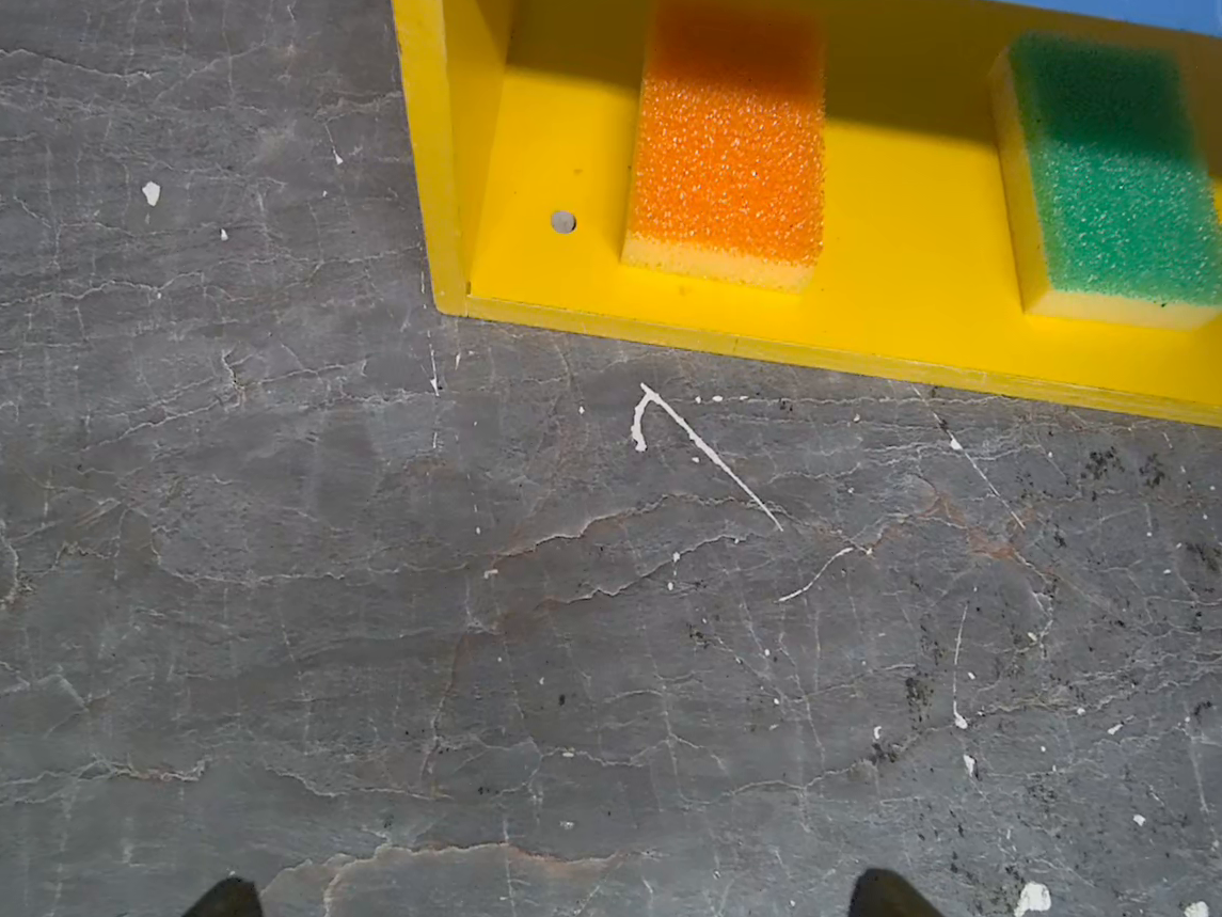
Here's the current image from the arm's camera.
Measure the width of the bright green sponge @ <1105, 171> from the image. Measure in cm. Around 7.4 centimetres
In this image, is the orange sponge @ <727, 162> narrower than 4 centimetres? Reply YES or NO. NO
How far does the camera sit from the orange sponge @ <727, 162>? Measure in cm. Around 25.9 centimetres
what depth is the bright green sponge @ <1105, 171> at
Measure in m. Around 0.268 metres
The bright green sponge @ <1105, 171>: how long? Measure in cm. Around 11.5 centimetres
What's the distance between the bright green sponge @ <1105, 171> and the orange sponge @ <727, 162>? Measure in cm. Around 14.4 centimetres
